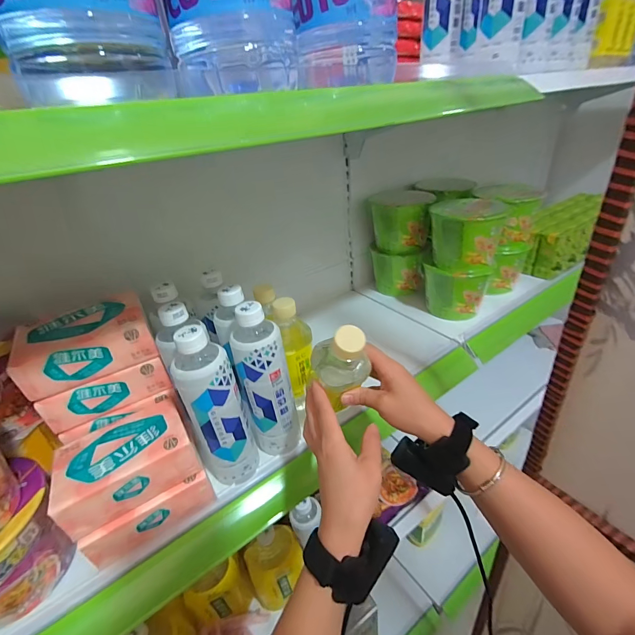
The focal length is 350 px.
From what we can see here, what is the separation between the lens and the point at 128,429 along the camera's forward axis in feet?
1.303

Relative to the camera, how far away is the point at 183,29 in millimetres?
268

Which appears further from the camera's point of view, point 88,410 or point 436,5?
point 436,5

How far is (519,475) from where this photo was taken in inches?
13.12

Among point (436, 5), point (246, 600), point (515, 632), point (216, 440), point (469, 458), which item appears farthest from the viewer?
point (515, 632)

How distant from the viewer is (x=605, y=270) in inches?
12.62

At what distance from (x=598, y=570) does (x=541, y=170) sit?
4.362 ft

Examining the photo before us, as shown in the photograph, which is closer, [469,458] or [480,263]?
[469,458]

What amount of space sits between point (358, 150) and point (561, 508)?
2.105 ft

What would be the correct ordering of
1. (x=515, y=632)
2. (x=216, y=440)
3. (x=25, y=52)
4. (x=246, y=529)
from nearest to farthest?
(x=25, y=52), (x=216, y=440), (x=246, y=529), (x=515, y=632)

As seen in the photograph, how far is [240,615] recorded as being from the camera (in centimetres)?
62.6

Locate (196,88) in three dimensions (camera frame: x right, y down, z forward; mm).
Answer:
(-107, -202, 306)

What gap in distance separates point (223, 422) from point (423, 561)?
1120 mm

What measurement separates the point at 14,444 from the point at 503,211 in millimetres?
765

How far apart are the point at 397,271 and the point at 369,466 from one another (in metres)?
0.508

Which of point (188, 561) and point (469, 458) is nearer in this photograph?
point (469, 458)

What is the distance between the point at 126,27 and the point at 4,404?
409 mm

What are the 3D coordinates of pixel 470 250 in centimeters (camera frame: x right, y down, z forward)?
(27.0, -11.8, 60.9)

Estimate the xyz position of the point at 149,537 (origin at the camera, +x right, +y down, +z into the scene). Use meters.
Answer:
(-0.186, 0.245, 0.384)

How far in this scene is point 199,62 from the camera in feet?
0.948

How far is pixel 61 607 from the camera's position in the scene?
0.351 meters

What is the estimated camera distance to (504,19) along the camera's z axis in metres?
0.473

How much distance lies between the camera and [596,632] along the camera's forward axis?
0.279 meters
